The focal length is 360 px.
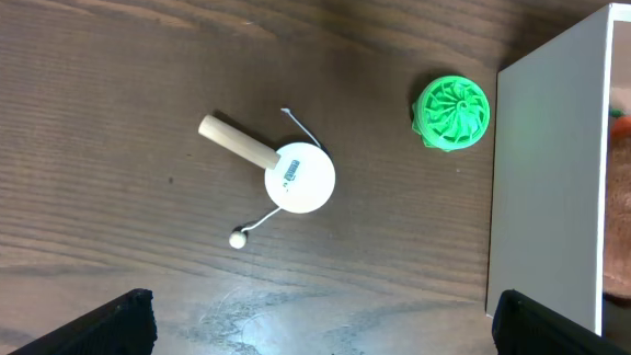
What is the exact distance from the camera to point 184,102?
26.3cm

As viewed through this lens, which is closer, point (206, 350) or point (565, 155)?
point (565, 155)

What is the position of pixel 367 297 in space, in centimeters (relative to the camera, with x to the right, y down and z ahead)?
(3.8, 8.9, 26.1)

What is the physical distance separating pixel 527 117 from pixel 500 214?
7.1 cm

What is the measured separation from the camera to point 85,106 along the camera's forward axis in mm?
260

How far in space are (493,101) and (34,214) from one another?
1.150ft

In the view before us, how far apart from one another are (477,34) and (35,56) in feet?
1.09

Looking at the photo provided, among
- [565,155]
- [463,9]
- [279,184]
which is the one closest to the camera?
[565,155]

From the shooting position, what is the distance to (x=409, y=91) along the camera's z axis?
272 mm

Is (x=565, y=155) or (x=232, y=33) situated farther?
(x=232, y=33)

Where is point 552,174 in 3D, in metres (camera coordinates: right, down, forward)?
(0.139, -0.002, 0.206)

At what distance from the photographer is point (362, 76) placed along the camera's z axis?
0.888 ft

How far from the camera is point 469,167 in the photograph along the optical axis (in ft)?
0.89

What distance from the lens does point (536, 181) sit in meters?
0.22

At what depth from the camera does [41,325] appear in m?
0.25

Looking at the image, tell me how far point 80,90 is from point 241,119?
0.12 m

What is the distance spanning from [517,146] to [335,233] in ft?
0.47

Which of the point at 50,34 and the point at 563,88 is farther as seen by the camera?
the point at 50,34

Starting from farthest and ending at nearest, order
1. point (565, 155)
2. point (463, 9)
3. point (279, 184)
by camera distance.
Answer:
point (463, 9), point (279, 184), point (565, 155)

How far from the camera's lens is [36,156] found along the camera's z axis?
256 mm

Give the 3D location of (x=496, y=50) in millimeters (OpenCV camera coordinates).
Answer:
(142, -99, 277)

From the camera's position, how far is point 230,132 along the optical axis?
0.25 meters

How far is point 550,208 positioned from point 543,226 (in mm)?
12
